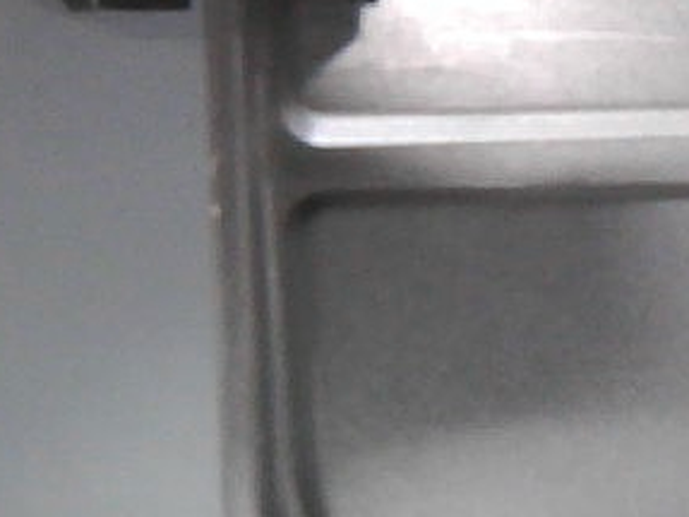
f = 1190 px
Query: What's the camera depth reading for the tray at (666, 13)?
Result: Approx. 14.1 centimetres.
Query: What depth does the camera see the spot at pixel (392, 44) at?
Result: Approx. 13.6 centimetres.
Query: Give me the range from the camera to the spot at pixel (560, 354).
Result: Approx. 13.4 centimetres.
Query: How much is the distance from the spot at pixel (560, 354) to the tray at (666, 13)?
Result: Approx. 4.2 centimetres.
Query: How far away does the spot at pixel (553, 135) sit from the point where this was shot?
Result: Approx. 13.8 centimetres.
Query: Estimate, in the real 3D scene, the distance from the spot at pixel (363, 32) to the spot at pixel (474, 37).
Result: Approx. 1.3 centimetres.
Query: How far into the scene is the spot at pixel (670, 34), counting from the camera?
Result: Approx. 14.1 centimetres.
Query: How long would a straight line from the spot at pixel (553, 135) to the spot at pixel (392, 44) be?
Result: Approx. 2.1 centimetres.
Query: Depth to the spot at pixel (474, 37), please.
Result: Approx. 13.7 centimetres.
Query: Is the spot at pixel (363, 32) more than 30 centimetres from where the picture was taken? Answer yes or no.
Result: No.
